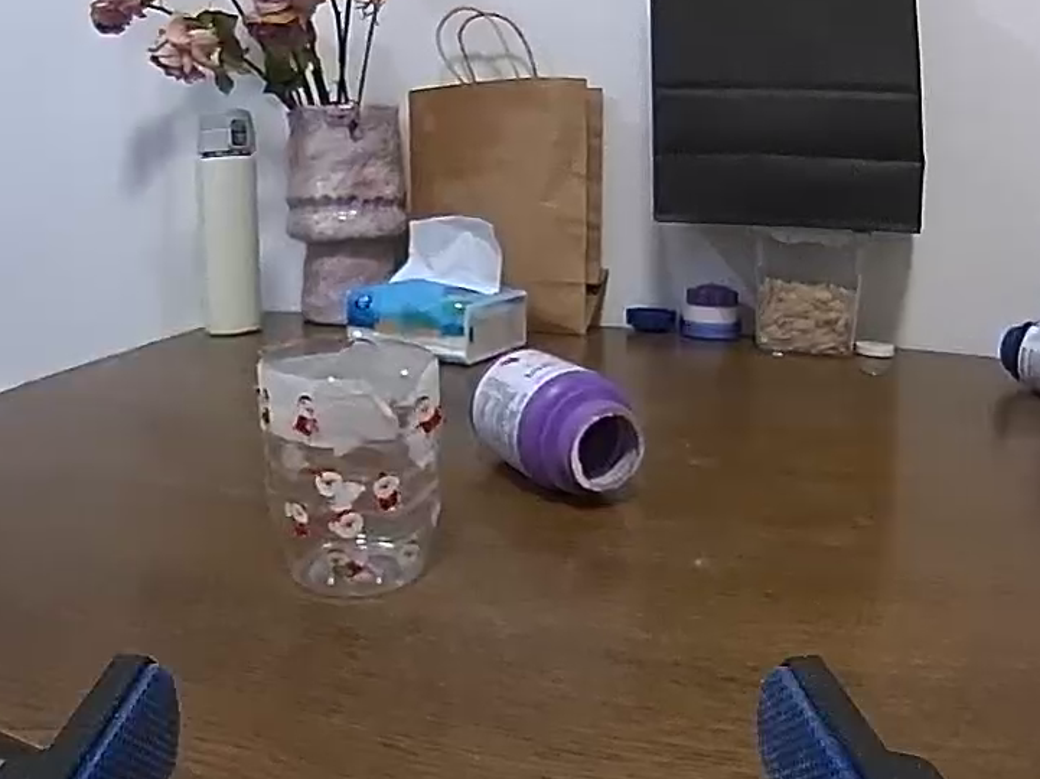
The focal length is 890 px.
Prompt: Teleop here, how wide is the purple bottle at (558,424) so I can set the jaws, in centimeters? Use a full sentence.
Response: Side to side, the width of the purple bottle at (558,424) is about 6 centimeters.

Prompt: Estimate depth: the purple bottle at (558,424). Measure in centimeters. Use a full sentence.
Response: The camera is separated from the purple bottle at (558,424) by 42 centimeters.

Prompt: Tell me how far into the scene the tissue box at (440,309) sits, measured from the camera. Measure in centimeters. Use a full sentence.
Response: The distance between the lens and the tissue box at (440,309) is 74 centimeters.

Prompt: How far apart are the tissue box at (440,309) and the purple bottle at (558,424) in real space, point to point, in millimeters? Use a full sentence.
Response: The tissue box at (440,309) and the purple bottle at (558,424) are 339 millimeters apart.

